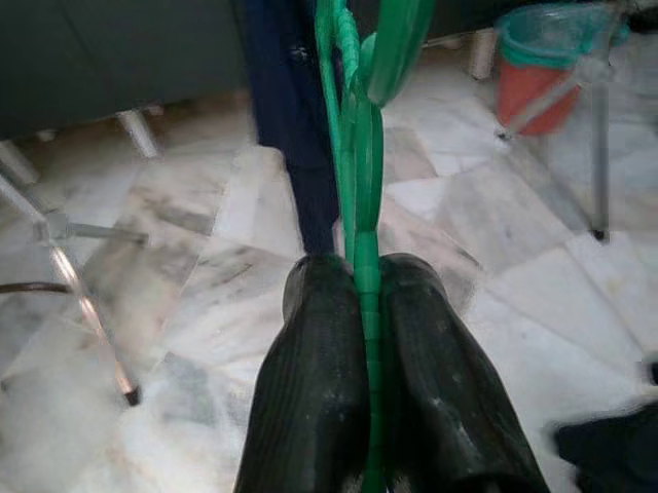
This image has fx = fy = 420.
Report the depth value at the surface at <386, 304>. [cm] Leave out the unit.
7.1
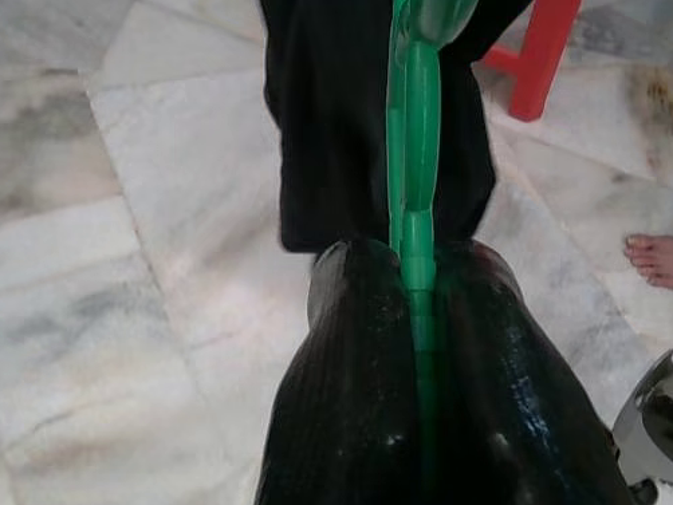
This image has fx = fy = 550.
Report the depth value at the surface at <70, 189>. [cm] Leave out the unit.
95.3
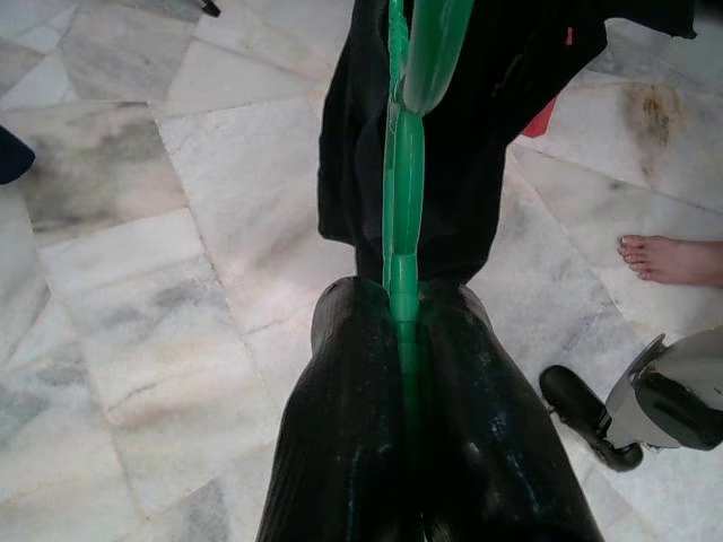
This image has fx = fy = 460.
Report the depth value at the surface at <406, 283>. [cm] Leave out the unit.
8.5
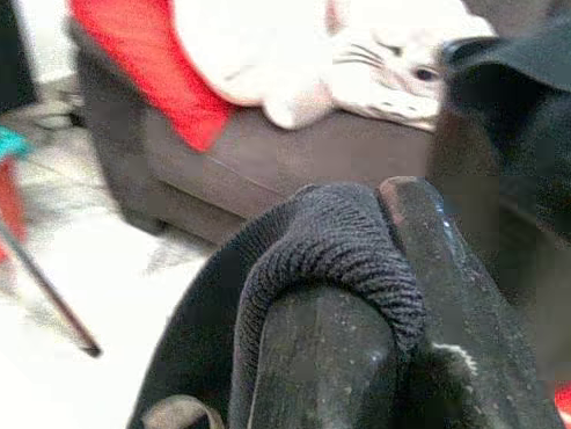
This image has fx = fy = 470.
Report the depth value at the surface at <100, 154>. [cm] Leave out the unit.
114.6
